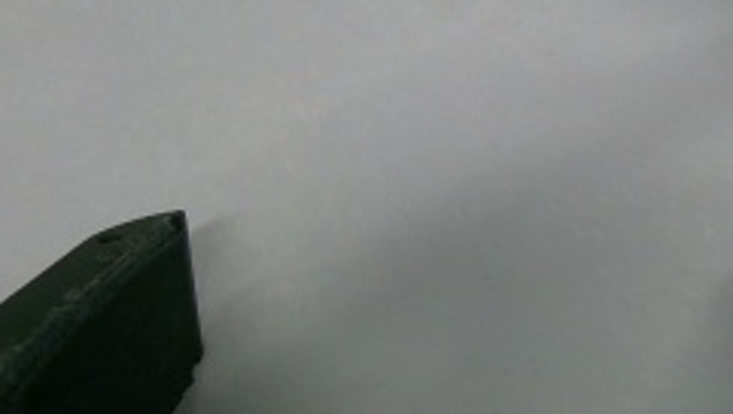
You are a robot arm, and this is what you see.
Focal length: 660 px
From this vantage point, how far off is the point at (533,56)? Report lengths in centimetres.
12.0 cm.
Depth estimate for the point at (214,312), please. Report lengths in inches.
4.2 in.
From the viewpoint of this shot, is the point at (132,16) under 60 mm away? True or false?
False.
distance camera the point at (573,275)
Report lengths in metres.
0.102 m.
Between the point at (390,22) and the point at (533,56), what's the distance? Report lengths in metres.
0.028 m.
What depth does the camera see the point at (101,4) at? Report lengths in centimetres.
13.7 cm.
